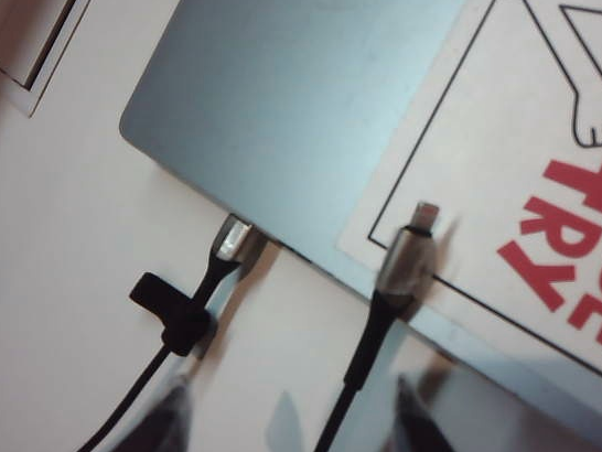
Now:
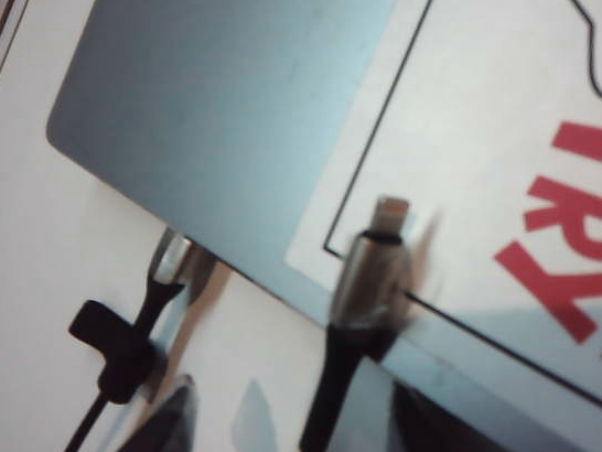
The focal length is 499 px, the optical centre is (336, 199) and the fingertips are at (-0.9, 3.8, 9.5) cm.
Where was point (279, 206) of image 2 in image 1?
[333, 204]
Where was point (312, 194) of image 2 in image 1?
[360, 197]
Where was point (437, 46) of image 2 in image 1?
[465, 96]
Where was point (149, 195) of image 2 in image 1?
[218, 187]
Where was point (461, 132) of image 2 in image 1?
[478, 160]
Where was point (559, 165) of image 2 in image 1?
[547, 190]
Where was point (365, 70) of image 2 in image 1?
[407, 107]
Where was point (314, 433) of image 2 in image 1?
[358, 365]
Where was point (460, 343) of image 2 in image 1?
[469, 310]
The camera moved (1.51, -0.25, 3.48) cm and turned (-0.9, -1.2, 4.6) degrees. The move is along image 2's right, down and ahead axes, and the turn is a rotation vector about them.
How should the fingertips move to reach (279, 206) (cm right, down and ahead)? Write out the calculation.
In image 1: (333, 204)
Lens distortion: small
Corrected for the turn = (333, 204) rotated by (0.9, 1.2, -4.6) degrees = (344, 196)
Disparity in x = 344 − 279 = 65 px
Pixels from centre = 344 − 336 = 8 px
Depth = (focal length × move right − pixels from centre × move ahead) ÷ disparity = (499 × 1.51 − 8 × 3.48) ÷ 65 = (753.49 − 27.84) ÷ 65 = 725.65 ÷ 65 = 11.2 cm
Right of the camera = (x − centre x) × depth ÷ focal length = (279 − 336) × 11.2 ÷ 499 = -1.3 cm
Down from the camera = (y − centre y) × depth ÷ focal length = (206 − 199) × 11.2 ÷ 499 = 0.2 cm
From the fingertips = (right, down, depth) − fingertips = (-1.3, 0.2, 11.2) − (-0.9, 3.8, 9.5) = (-0.4, -3.6, 1.7) cm
Between the fingers? no
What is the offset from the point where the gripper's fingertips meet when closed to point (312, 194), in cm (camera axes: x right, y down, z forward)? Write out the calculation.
In image 1: (360, 197)
Lens distortion: small
Corrected for the turn = (360, 197) rotated by (0.9, 1.2, -4.6) degrees = (370, 187)
Disparity in x = 370 − 312 = 58 px
Pixels from centre = 370 − 336 = 34 px
Depth = (focal length × move right − pixels from centre × move ahead) ÷ disparity = (499 × 1.51 − 34 × 3.48) ÷ 58 = (753.49 − 118.32) ÷ 58 = 635.17 ÷ 58 = 11.0 cm
Right of the camera = (x − centre x) × depth ÷ focal length = (312 − 336) × 11.0 ÷ 499 = -0.5 cm
Down from the camera = (y − centre y) × depth ÷ focal length = (194 − 199) × 11.0 ÷ 499 = -0.1 cm
From the fingertips = (right, down, depth) − fingertips = (-0.5, -0.1, 11.0) − (-0.9, 3.8, 9.5) = (0.4, -3.9, 1.5) cm
Between the fingers? no
